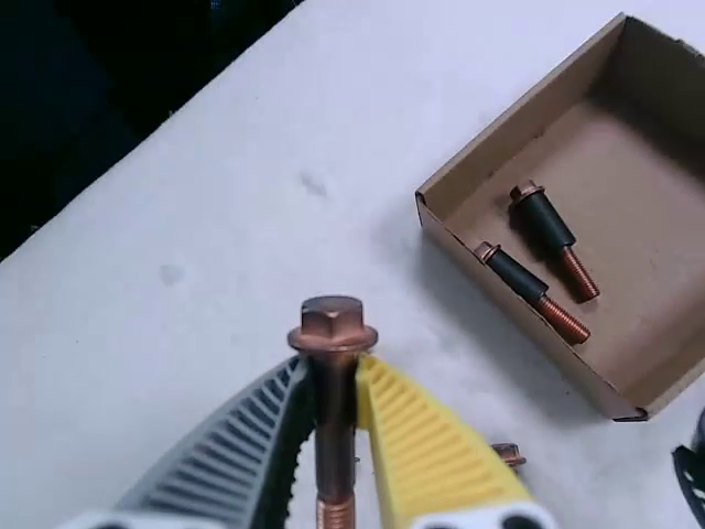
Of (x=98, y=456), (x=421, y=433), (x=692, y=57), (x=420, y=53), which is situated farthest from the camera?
(x=420, y=53)

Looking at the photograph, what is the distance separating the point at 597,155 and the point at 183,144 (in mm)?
274

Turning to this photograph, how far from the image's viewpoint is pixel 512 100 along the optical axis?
0.32m

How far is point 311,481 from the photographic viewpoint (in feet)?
0.88

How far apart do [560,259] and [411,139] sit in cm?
12.0

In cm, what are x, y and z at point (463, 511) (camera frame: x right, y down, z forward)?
(1.7, 3.8, 7.8)

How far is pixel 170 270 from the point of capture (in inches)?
12.78

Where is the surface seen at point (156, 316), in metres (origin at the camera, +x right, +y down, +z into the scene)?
(-0.125, 0.033, 0.316)

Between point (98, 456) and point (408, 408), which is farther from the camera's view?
point (98, 456)

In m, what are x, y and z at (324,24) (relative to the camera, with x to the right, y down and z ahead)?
(-0.022, -0.176, 0.365)

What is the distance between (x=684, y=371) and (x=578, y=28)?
0.758 ft

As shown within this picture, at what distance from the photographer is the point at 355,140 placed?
0.33 metres

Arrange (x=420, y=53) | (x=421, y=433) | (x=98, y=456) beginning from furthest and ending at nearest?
(x=420, y=53), (x=98, y=456), (x=421, y=433)

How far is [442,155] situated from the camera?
317mm

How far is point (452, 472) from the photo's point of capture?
0.09 meters

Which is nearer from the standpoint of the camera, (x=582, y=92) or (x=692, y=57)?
(x=692, y=57)

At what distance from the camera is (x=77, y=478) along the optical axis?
11.53 inches

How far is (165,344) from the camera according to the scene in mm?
309

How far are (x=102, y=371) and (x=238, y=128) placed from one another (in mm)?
184

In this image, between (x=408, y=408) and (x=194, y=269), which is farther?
(x=194, y=269)

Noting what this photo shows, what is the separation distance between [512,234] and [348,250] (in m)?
0.10

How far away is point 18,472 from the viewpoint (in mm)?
300
